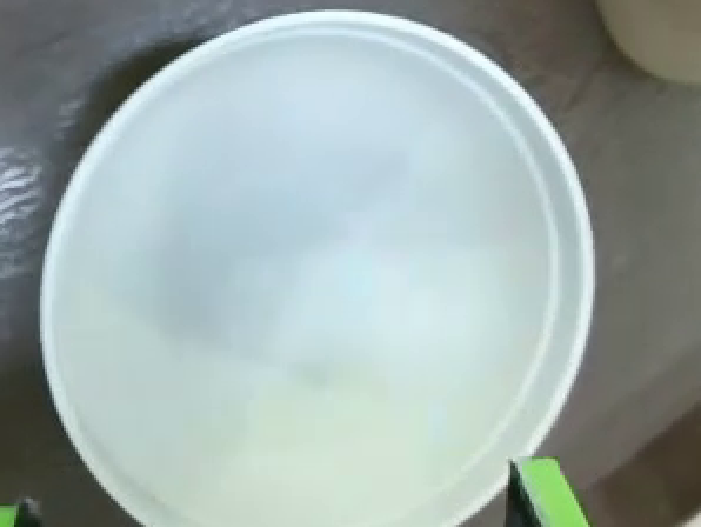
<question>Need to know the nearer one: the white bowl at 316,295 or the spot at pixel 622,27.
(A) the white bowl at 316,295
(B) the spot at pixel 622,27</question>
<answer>(A) the white bowl at 316,295</answer>
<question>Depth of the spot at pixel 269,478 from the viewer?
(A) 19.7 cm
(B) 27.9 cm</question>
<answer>(A) 19.7 cm</answer>
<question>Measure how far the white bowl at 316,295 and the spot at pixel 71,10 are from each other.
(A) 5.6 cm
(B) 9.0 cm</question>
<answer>(B) 9.0 cm</answer>
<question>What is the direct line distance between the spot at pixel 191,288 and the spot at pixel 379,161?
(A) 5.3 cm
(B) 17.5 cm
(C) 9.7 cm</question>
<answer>(A) 5.3 cm</answer>
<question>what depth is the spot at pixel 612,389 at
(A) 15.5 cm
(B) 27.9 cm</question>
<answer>(B) 27.9 cm</answer>
